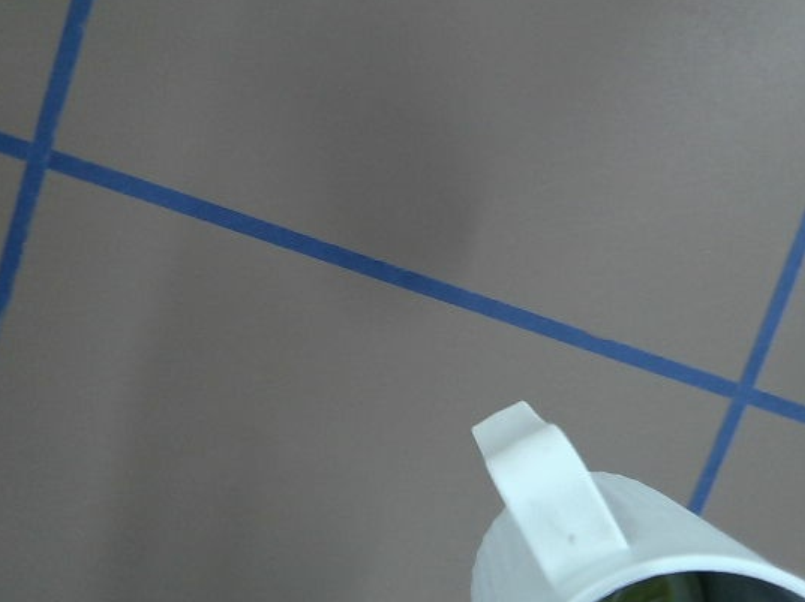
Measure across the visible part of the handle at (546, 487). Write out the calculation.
Physical size: about 1.9 cm
Endpoints: (509, 508), (585, 467)
Apparent size = sqrt((585 - 509)^2 + (508 - 467)^2) = 86 px
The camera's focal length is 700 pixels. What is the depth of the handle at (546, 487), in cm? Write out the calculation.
Depth = focal length * physical size / apparent size = 700 * 1.9 / 86 = 15.5 cm
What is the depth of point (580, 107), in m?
0.37
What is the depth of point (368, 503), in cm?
39.2
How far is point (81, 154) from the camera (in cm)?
35.0
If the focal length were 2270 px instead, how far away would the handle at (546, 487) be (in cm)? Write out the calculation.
Depth = focal length * physical size / apparent size = 2270 * 1.9 / 86 = 50.2 cm
